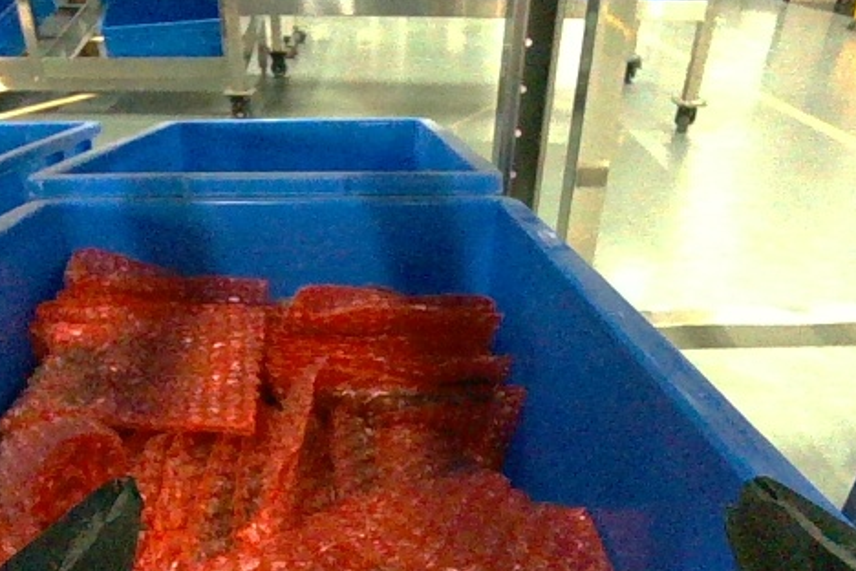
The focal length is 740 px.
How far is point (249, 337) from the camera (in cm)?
43.5
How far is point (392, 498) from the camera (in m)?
0.30
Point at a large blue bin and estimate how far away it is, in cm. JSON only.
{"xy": [194, 158], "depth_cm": 94.9}
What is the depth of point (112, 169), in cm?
68.0
